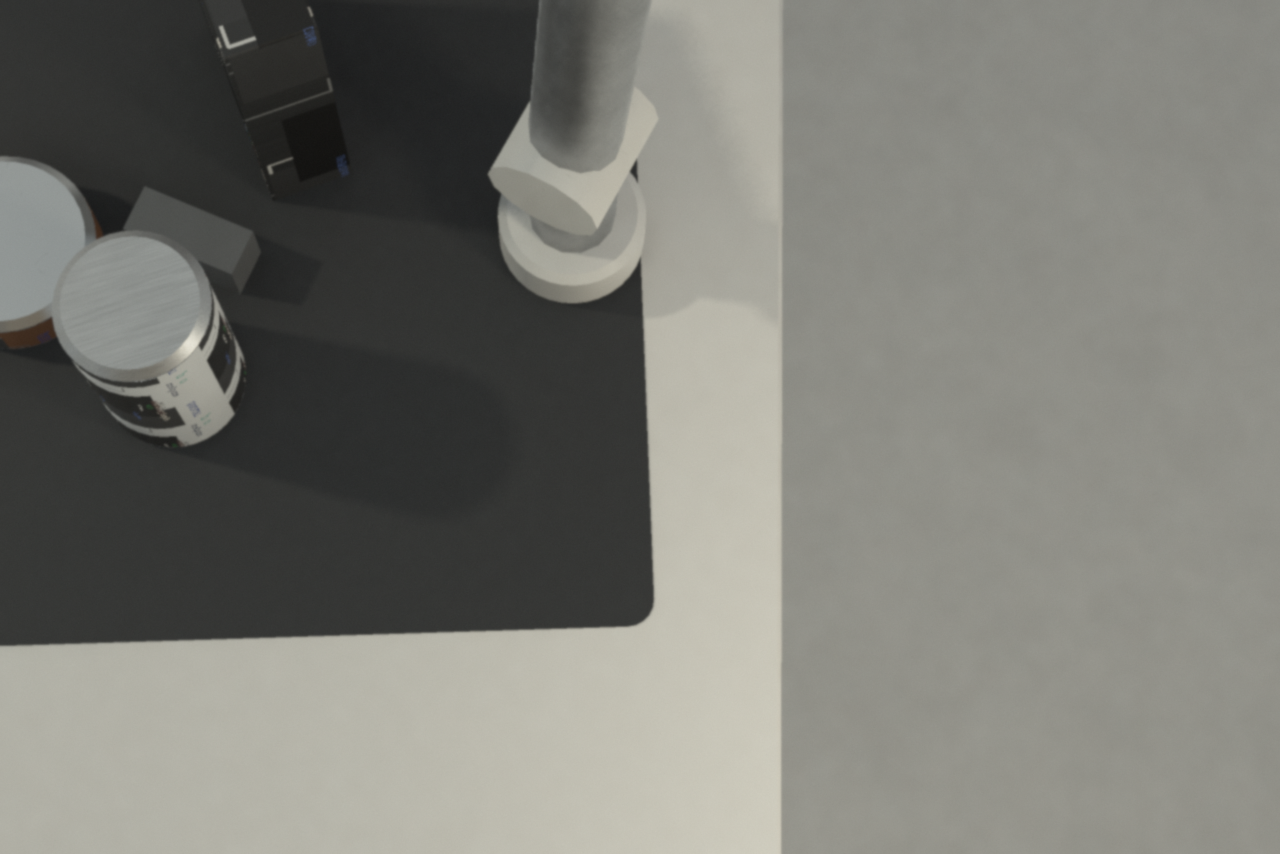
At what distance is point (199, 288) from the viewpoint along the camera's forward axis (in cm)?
97.4

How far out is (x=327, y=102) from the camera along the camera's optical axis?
102.8cm

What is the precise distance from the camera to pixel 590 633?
1.07m

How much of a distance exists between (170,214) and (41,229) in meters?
0.06

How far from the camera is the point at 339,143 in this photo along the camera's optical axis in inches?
42.37

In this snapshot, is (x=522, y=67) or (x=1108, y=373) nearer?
(x=522, y=67)

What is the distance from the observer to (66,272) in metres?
0.97

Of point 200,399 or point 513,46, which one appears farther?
point 513,46

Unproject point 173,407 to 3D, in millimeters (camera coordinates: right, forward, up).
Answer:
(-203, 1014, 8)

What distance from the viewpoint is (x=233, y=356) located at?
104.4cm

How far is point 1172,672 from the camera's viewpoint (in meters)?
1.77

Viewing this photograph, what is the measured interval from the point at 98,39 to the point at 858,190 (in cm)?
84.4

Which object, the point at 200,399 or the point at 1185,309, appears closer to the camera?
the point at 200,399

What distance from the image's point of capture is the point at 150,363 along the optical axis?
96.5cm

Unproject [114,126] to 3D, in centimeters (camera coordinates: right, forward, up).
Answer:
(-25.2, 111.9, 14.4)

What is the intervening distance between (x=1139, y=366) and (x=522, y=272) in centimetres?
86.4

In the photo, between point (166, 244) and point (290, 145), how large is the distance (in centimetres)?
10.2
